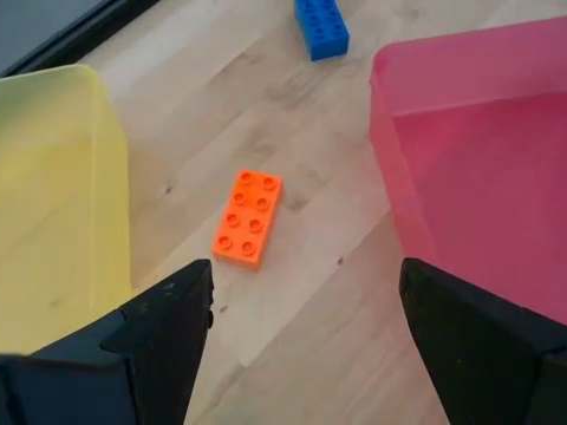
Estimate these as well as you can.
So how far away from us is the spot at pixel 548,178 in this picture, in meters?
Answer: 0.276 m
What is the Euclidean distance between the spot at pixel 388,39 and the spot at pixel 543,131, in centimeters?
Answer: 14.5 cm
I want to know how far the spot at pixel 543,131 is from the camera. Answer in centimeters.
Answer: 29.2 cm
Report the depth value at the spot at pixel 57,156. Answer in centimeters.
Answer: 30.2 cm
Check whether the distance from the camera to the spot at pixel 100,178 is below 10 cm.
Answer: no
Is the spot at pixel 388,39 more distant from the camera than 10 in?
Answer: yes
